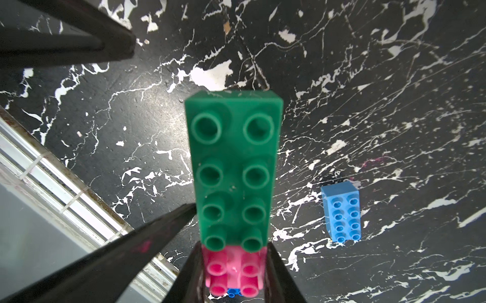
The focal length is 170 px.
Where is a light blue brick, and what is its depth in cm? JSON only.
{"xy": [340, 194], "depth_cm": 18.1}
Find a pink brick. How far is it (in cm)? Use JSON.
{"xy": [233, 267], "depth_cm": 8.3}
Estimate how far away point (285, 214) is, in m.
0.219
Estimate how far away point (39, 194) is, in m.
0.240
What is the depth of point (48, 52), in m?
0.075
